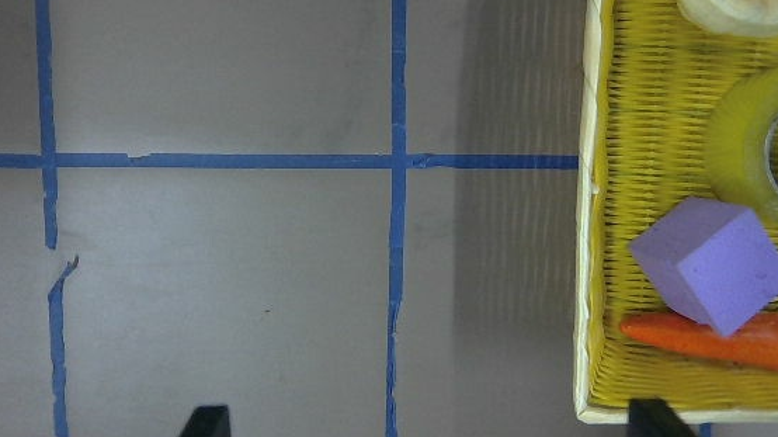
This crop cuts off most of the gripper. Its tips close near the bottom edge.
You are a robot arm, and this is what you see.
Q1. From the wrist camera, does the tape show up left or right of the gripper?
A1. right

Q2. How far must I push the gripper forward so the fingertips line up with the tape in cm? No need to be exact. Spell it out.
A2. twenty-seven centimetres

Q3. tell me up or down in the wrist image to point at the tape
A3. up

